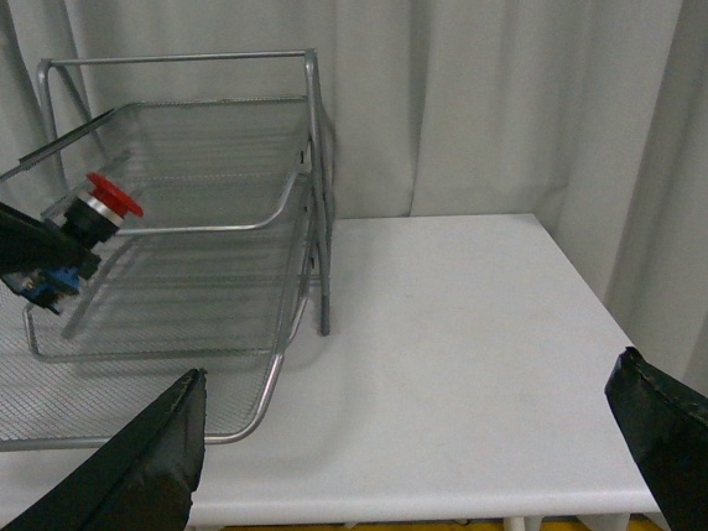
Question: which one closer to camera, point (349, 303) or the button at pixel (99, 206)?
Answer: button at pixel (99, 206)

Question: Where along the depth axis is point (548, 188), counting from the camera, in centimeters? Just the number.
Answer: 74.4

Question: What distance is point (97, 228) from the camera at, in centimeters? Just the number.
Answer: 26.3

